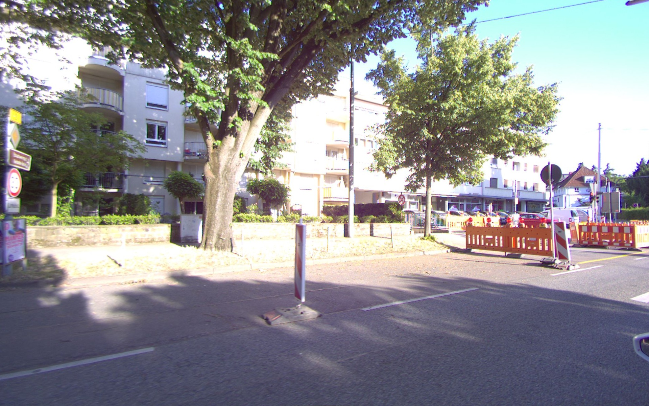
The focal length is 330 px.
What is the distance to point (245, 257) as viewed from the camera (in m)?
9.68

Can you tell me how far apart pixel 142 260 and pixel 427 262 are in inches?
326

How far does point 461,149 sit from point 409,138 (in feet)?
7.87

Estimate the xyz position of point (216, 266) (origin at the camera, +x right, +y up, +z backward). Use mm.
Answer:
(-2920, -1557, -8814)

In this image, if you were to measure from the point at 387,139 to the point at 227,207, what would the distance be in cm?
772

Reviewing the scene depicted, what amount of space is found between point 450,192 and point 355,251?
32888mm

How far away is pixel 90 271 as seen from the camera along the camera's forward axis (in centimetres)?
772

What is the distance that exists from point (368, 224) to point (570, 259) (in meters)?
8.97

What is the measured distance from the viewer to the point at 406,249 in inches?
504

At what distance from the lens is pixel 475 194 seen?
147ft

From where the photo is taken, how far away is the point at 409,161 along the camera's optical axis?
15.0 meters

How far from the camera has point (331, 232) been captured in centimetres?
1649

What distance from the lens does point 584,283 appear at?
285 inches

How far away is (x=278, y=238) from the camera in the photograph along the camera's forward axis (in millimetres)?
14297

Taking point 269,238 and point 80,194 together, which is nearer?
point 269,238

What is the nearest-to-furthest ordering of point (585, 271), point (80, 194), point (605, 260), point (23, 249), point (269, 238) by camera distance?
point (23, 249) < point (585, 271) < point (605, 260) < point (269, 238) < point (80, 194)

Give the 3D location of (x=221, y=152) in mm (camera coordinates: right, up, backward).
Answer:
(-3191, 1541, -10097)

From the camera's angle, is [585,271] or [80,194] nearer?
[585,271]

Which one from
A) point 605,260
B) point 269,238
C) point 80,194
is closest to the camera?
point 605,260

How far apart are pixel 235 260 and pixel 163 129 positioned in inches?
750

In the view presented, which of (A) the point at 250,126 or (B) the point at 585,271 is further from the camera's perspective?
(A) the point at 250,126

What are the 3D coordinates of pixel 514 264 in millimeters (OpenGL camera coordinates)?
(5539, -1670, -9816)

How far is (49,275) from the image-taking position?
726cm
